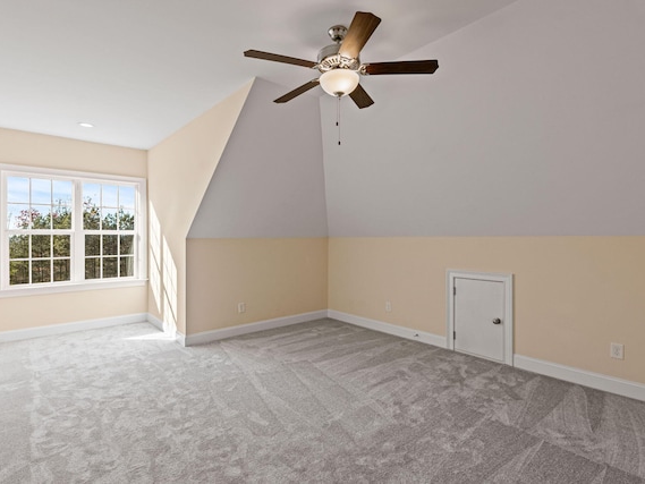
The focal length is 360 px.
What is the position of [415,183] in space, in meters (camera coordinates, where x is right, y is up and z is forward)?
(0.96, 0.61, 3.75)

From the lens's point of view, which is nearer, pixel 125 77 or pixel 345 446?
pixel 345 446

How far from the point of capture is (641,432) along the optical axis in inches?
92.1

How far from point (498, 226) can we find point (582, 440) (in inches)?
74.9

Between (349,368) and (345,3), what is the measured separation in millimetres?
2932

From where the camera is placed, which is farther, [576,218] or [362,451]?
[576,218]

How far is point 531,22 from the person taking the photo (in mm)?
2276

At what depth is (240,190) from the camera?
162 inches

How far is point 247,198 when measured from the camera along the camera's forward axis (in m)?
4.27

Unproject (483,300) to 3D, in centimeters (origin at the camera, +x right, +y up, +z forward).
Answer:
(167, -61, 376)

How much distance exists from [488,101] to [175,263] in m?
3.79

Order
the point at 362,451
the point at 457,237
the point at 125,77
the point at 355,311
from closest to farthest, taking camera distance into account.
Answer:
the point at 362,451 < the point at 125,77 < the point at 457,237 < the point at 355,311

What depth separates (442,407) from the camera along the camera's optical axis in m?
2.68

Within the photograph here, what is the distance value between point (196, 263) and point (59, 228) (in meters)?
2.10

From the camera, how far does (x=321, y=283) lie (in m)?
5.51

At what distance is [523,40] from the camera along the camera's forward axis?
2.37m

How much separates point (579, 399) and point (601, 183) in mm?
1664

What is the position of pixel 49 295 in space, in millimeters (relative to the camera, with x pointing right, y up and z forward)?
(-3514, -685, 4627)

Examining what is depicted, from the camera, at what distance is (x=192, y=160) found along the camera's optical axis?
4176 millimetres

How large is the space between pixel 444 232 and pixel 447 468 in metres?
2.54

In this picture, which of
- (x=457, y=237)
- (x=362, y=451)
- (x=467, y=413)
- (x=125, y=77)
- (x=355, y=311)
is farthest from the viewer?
(x=355, y=311)

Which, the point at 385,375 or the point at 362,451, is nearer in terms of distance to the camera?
the point at 362,451

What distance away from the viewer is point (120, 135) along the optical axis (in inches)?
183
